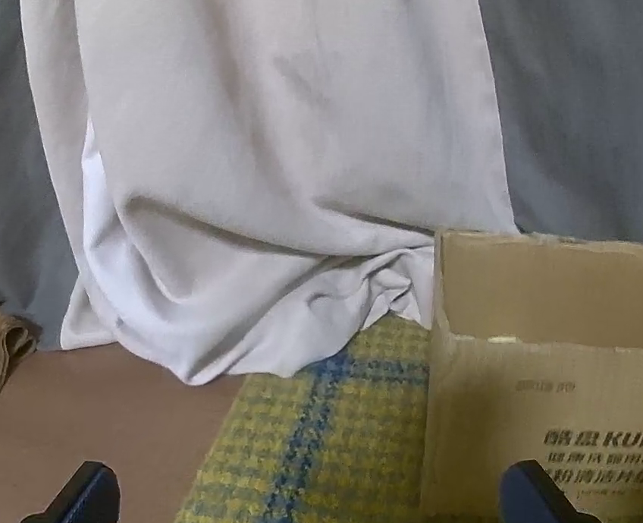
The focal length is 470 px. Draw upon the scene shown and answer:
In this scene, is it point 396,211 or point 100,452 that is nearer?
point 100,452

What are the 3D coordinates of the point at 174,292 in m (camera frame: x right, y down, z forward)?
(-0.140, 0.027, 0.429)

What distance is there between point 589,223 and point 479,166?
5.03 inches

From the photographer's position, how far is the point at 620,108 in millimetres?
331

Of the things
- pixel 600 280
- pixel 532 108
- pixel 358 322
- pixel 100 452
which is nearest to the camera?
pixel 600 280

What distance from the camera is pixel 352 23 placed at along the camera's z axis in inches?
13.49

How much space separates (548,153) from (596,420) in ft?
0.946

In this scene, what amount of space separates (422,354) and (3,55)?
2.018 feet

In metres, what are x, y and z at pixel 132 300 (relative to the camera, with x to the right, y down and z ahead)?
(-0.170, 0.031, 0.396)

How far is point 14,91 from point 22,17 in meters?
0.128

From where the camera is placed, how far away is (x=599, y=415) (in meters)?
0.212

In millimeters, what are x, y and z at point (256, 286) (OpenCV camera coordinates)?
(-62, 24, 446)

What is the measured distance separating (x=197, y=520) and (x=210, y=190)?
0.256m

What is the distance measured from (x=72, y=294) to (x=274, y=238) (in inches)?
12.34

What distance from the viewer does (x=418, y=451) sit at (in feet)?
1.121

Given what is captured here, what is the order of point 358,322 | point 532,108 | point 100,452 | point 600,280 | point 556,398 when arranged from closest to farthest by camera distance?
point 556,398, point 600,280, point 100,452, point 532,108, point 358,322

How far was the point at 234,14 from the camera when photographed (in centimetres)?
36.3

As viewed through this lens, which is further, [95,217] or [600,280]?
[95,217]

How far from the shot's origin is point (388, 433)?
0.363 metres

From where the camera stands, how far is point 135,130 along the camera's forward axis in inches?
13.16

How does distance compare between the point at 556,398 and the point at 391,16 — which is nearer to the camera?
the point at 556,398

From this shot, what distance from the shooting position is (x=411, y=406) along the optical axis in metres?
0.391

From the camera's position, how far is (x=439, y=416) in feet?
0.784
